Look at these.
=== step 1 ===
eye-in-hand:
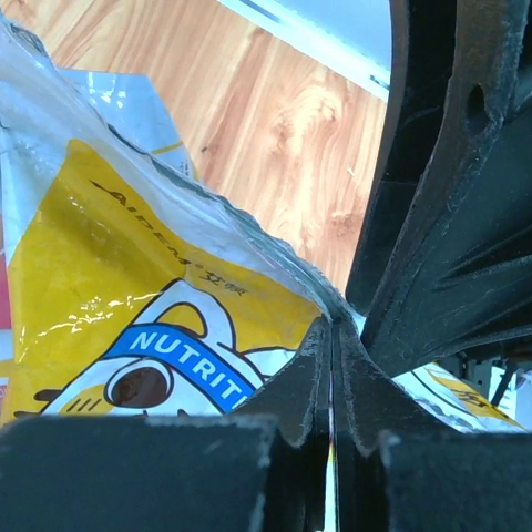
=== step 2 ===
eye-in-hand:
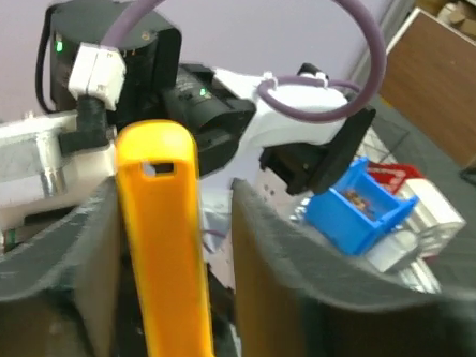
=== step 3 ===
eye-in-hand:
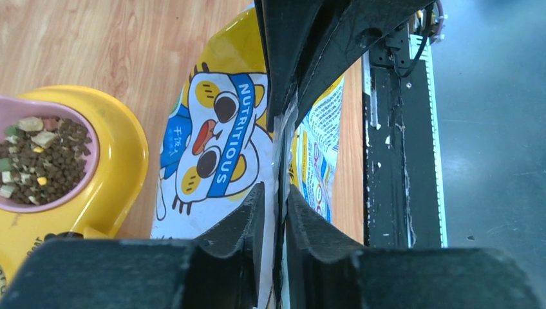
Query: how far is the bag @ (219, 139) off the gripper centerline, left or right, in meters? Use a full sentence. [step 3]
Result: Centering the tool tip on the bag @ (219, 139) calls for a sideways translation of 0.043 m to the left.
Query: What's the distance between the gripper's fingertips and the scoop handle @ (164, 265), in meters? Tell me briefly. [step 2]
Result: Distance from the fingertips to the scoop handle @ (164, 265): 0.028 m.
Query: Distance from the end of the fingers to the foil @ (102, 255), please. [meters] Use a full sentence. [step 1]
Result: The gap between the jaw tips and the foil @ (102, 255) is about 0.080 m.
